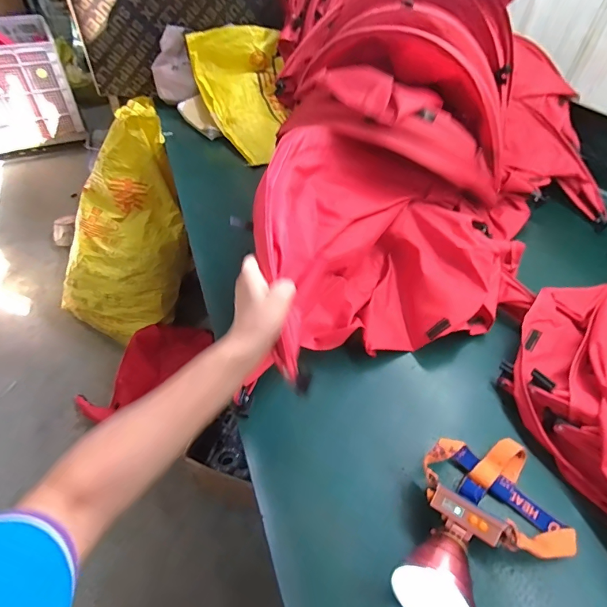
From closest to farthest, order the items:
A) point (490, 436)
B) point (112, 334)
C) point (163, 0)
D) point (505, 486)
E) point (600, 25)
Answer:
point (505, 486), point (490, 436), point (600, 25), point (163, 0), point (112, 334)

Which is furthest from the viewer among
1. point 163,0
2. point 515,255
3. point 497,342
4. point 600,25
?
point 163,0

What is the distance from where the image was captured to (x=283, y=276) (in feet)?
1.518

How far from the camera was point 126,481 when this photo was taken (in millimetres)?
360

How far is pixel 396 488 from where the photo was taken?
19.41 inches

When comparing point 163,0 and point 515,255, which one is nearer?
point 515,255

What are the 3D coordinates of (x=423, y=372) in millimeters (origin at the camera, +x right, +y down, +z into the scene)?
(195, 113, 621)

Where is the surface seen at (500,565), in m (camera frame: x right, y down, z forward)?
(0.224, 0.297, 0.433)

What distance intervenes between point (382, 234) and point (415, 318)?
0.163m

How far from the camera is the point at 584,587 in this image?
0.416 metres

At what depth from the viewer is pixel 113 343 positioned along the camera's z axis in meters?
1.554

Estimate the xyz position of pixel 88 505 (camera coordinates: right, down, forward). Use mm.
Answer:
(-192, 181, 341)

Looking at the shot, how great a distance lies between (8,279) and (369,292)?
72.95 inches

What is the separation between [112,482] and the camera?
35.1 cm

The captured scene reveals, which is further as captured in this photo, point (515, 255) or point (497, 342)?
point (515, 255)

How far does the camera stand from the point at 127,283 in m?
1.366

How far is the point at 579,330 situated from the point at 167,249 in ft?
4.073

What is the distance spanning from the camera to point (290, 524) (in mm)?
460

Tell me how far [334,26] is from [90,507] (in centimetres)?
103.2

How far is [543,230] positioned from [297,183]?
0.766 metres

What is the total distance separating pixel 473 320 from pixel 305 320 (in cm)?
29.2

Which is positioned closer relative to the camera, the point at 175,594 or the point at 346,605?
the point at 346,605

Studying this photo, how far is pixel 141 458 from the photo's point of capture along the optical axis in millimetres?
363
